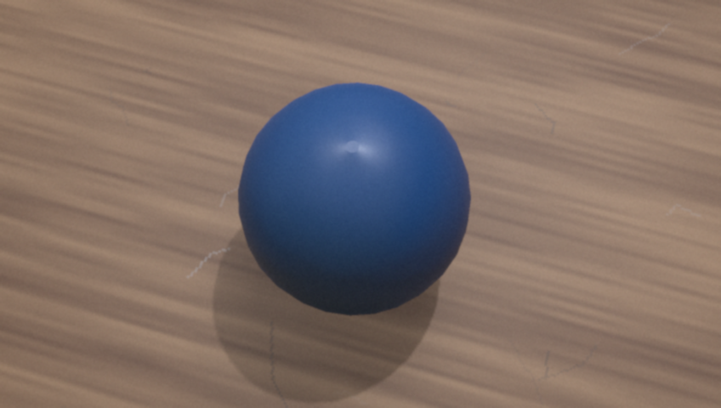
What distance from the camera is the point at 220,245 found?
277 mm

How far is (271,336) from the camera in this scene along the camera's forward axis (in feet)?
0.875

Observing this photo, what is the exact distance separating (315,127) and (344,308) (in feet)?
0.141

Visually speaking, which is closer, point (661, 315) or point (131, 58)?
point (661, 315)

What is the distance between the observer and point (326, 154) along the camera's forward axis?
0.738 ft

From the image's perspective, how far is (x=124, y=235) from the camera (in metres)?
0.278

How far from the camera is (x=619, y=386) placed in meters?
0.260

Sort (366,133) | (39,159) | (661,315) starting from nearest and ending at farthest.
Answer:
(366,133) → (661,315) → (39,159)

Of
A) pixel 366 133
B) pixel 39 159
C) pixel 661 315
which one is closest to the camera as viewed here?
pixel 366 133

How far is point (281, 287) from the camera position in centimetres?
24.4

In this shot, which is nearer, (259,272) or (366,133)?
(366,133)

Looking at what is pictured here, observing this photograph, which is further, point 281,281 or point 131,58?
point 131,58

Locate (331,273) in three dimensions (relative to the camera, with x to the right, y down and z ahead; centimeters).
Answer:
(-0.7, 1.6, 22.9)

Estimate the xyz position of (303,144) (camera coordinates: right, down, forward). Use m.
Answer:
(-0.013, -0.013, 0.228)

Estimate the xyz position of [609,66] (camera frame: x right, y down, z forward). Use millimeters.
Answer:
(73, -40, 298)

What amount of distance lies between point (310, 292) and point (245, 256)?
45 mm

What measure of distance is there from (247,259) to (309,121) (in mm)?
59

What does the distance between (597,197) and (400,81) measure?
0.065m

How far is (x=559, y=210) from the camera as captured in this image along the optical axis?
0.280 metres

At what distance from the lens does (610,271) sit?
10.74 inches

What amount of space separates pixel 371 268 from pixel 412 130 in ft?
0.107

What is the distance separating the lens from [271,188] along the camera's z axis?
0.753 feet

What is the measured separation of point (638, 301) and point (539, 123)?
5.8 cm
